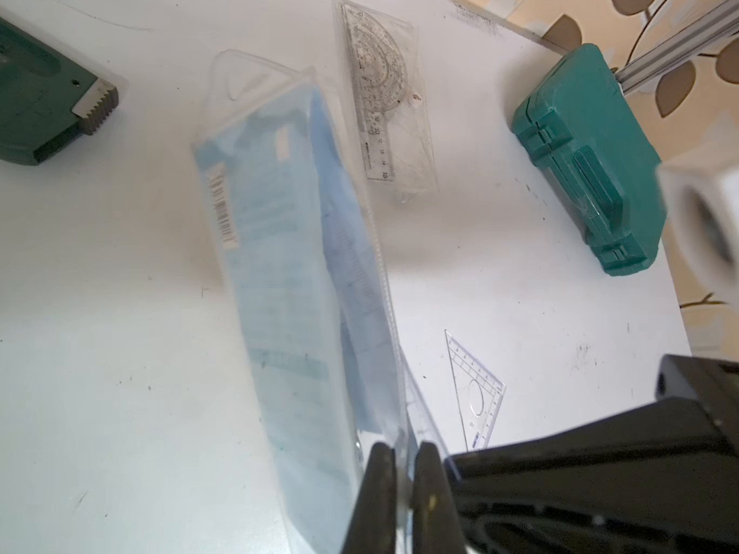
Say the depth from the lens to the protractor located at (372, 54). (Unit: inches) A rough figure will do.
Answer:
The protractor located at (372, 54) sits about 13in away.
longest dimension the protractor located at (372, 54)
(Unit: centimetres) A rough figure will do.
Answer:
Estimated 10cm.
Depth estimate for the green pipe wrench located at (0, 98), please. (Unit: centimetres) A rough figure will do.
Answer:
Estimated at 18cm.
